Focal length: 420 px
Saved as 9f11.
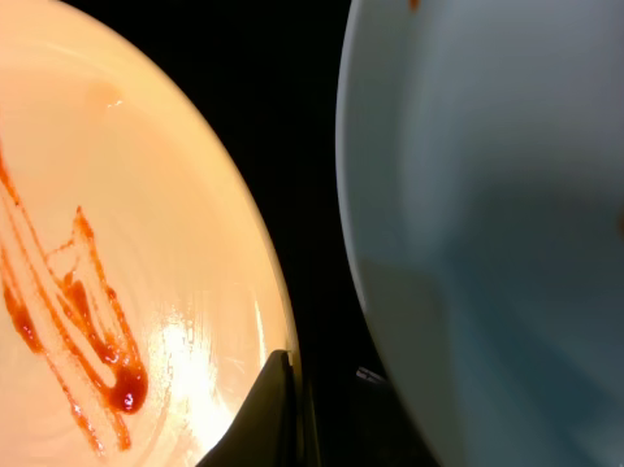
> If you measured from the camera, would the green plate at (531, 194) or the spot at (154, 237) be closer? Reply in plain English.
The green plate at (531, 194) and the spot at (154, 237) differ in depth, and the closer of them is the green plate at (531, 194).
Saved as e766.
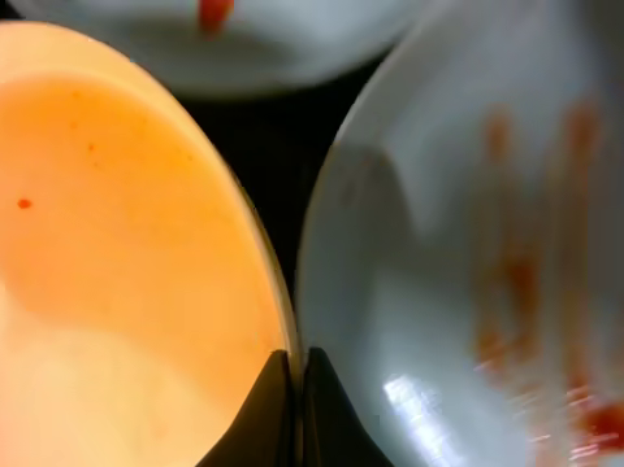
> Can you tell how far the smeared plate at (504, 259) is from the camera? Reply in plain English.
The smeared plate at (504, 259) sits 4.6 in from the camera.
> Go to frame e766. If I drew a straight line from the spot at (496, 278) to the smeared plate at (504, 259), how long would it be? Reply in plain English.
The direct distance between the spot at (496, 278) and the smeared plate at (504, 259) works out to 0.2 in.
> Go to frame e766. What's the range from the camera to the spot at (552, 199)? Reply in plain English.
Looking through the camera, the spot at (552, 199) is about 4.4 in away.
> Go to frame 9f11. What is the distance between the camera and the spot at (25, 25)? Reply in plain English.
The spot at (25, 25) has a depth from the camera of 4.4 in.
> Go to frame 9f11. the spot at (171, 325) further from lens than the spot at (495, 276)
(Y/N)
Y
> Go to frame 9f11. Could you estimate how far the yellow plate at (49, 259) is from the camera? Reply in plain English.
The range from the camera to the yellow plate at (49, 259) is 4.6 in.
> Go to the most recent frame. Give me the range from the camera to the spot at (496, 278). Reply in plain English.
The distance from the camera to the spot at (496, 278) is 4.6 in.
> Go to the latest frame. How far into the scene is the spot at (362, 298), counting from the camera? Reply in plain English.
The picture puts the spot at (362, 298) at a depth of 4.9 in.
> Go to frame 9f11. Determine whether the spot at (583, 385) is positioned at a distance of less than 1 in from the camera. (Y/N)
N
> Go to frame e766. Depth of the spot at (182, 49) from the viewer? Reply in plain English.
Along the camera's viewing axis, the spot at (182, 49) is 5.0 in out.
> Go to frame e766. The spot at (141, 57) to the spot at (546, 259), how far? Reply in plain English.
From the spot at (141, 57) to the spot at (546, 259) it is 5.2 in.
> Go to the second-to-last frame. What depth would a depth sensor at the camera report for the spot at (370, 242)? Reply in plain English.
Relative to the camera, the spot at (370, 242) sits at a depth of 3.1 in.
